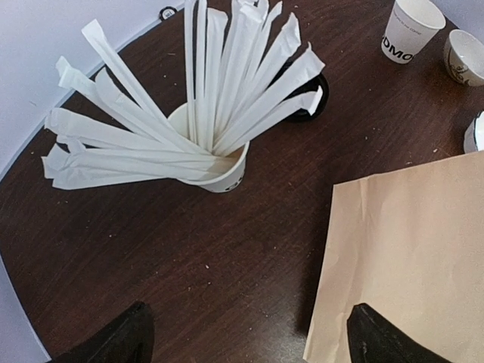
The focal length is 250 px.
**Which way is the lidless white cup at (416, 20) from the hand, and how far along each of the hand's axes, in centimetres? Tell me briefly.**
23.3 cm to the right, 20.0 cm up and 26.7 cm forward, gripper frame.

